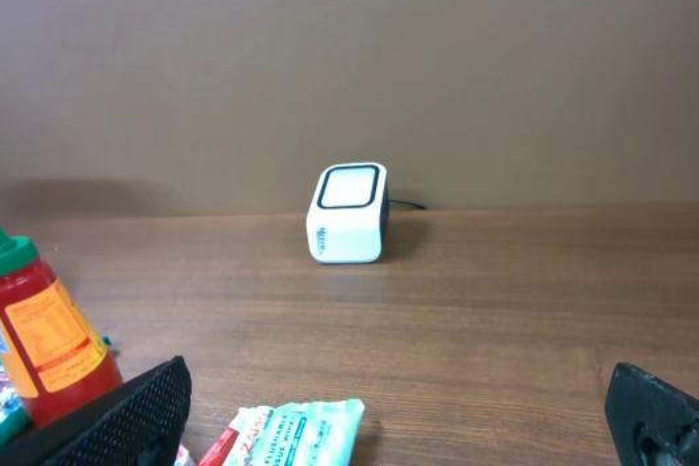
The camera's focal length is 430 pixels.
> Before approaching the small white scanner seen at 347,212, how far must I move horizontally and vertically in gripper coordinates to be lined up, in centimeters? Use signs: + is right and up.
-6.3, -12.7
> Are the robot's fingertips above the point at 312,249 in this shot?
no
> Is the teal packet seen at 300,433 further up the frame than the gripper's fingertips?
no
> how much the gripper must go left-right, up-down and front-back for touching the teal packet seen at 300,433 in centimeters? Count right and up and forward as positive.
-6.2, -16.1, 12.0
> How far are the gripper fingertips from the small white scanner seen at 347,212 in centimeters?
42.0
